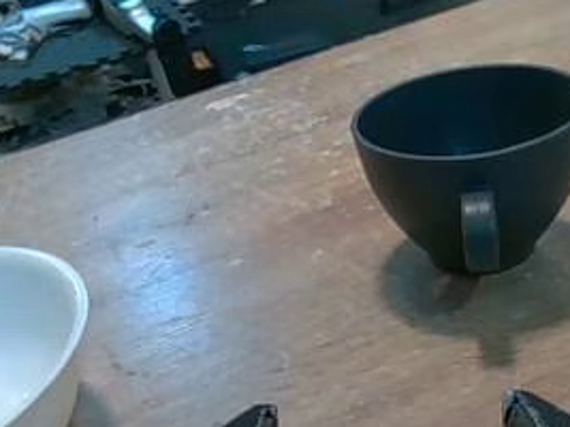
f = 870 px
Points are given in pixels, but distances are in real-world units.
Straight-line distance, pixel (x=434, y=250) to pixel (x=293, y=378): 7.6 cm.
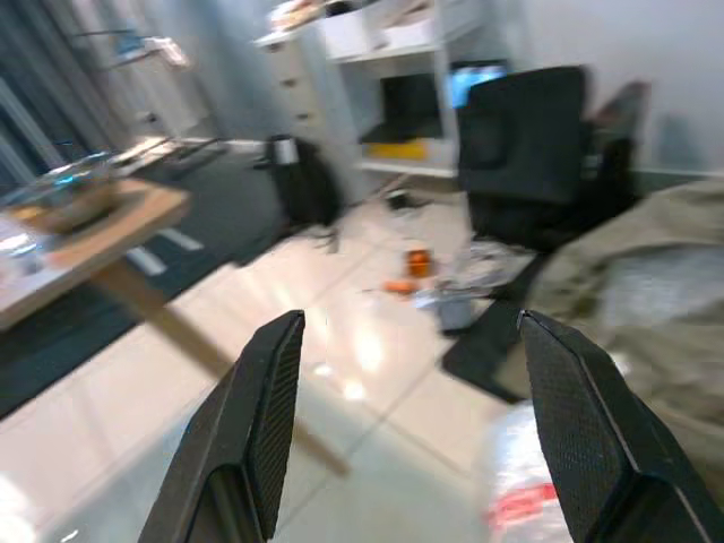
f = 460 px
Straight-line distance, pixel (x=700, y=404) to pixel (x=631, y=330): 11.9 cm.
